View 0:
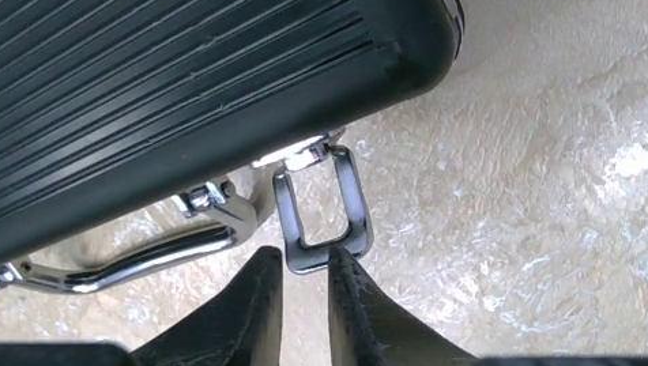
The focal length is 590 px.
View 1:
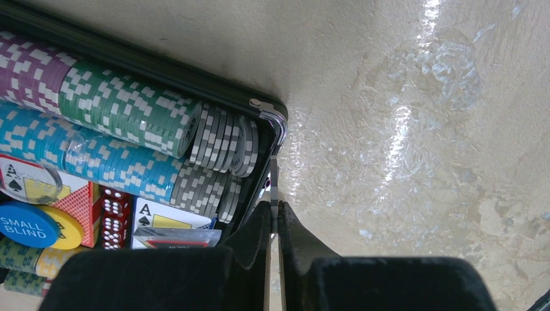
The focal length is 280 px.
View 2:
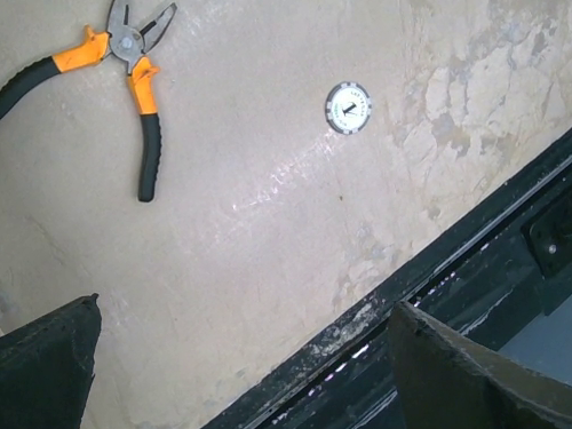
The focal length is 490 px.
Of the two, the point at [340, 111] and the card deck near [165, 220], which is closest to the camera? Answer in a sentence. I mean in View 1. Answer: Of the point at [340, 111] and the card deck near [165, 220], the shallower in depth is the point at [340, 111].
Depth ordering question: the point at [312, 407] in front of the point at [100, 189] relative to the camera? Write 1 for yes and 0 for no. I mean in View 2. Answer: 0
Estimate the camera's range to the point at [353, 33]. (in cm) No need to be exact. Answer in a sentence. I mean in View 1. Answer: The distance between the lens and the point at [353, 33] is 16 centimeters.
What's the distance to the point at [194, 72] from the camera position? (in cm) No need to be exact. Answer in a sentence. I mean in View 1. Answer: Along the camera's viewing axis, the point at [194, 72] is 17 centimeters out.
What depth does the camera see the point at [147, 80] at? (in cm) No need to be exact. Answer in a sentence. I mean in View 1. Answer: Looking through the camera, the point at [147, 80] is about 16 centimeters away.
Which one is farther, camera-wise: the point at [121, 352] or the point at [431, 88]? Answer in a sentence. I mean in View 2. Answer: From the camera's viewpoint, the farther of the point at [121, 352] and the point at [431, 88] is the point at [431, 88].
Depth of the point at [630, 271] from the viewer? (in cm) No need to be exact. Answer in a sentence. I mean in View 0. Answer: Relative to the camera, the point at [630, 271] sits at a depth of 19 centimeters.
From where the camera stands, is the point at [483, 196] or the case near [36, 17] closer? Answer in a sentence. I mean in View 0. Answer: For the point at [483, 196] versus the case near [36, 17], closer to the camera is the case near [36, 17].
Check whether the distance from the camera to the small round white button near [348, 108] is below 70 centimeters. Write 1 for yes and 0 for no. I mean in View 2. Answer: 1
